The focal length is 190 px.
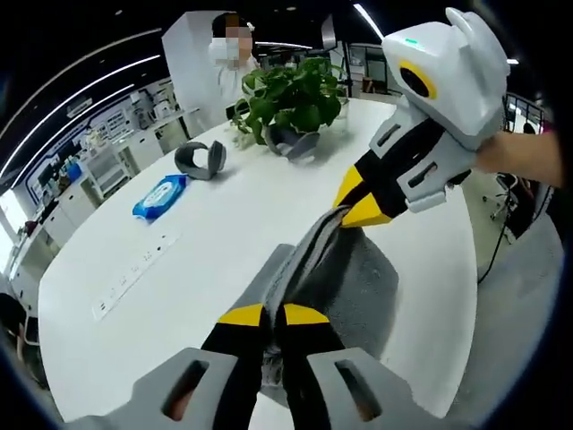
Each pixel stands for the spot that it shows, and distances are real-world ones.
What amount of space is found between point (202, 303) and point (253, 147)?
54.1 centimetres

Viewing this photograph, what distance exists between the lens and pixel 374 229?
30.5 centimetres

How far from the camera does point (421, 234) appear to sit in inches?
10.96

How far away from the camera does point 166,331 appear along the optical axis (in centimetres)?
21.2

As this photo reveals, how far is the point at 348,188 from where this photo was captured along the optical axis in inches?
6.35

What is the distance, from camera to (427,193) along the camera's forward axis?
0.325 ft

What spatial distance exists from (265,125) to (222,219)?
1.068 feet

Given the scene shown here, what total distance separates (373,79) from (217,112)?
6149mm

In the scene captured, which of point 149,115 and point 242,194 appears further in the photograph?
point 149,115

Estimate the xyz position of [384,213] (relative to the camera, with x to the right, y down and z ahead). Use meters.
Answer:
(0.080, -0.003, 0.130)

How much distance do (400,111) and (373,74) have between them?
7730 millimetres

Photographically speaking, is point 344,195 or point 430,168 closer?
point 430,168

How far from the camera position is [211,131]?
36.39 inches

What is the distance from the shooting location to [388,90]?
16.580 feet

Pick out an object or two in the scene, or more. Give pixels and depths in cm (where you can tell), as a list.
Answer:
- potted plant [292,98]: 45.7 cm
- white table [224,233]: 34.8 cm
- grey towel [354,281]
- blue wipes pack [159,197]: 44.0 cm
- power strip [133,274]: 29.4 cm

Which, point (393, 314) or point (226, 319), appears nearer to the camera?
point (226, 319)

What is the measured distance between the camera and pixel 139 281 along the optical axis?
28.1 centimetres

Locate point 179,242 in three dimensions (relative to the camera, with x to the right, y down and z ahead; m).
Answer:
(-0.204, 0.049, 0.345)
